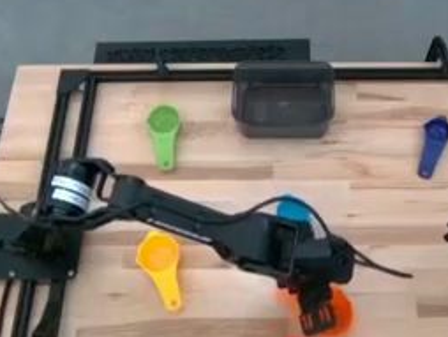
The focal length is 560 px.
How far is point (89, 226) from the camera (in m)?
0.696
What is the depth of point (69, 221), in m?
0.681
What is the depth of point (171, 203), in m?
0.708
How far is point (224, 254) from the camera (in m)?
0.752
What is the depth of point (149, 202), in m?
0.693
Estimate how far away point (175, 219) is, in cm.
70.4
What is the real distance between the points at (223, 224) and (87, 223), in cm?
16.8
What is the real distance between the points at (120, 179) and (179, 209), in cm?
8.1
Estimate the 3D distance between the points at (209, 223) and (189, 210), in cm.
3.0
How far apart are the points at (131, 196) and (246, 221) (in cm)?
15.5
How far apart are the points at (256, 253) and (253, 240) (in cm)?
1.7
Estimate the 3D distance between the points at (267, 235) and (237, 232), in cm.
4.2
